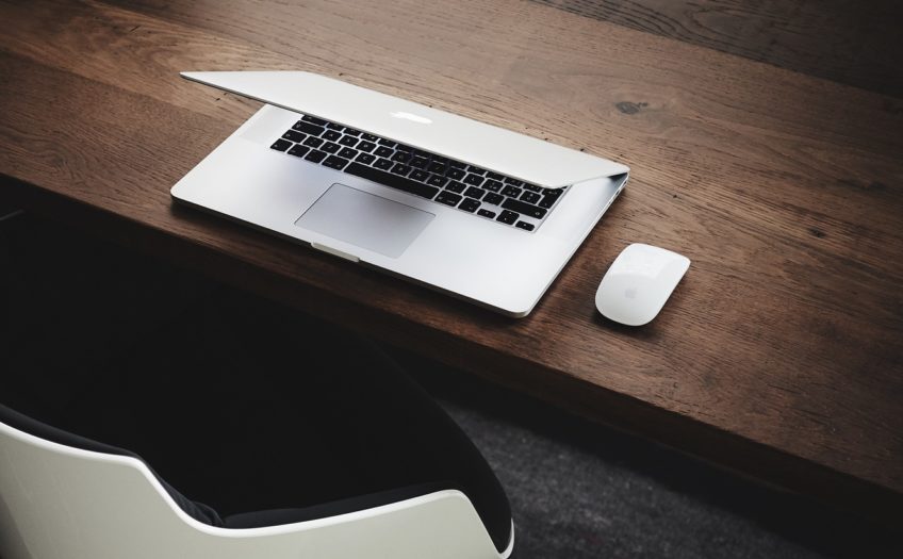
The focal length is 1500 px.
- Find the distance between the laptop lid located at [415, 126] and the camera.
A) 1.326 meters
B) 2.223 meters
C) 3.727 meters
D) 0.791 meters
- A)
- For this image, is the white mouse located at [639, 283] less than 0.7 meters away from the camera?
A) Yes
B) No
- B)
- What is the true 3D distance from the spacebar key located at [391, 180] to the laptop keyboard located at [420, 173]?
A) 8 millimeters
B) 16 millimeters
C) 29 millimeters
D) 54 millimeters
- C)
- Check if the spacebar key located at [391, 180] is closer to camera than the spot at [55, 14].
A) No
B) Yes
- B)
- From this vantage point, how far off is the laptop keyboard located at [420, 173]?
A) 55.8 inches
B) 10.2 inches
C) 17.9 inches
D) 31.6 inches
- A)
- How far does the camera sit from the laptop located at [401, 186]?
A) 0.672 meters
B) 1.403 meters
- B)
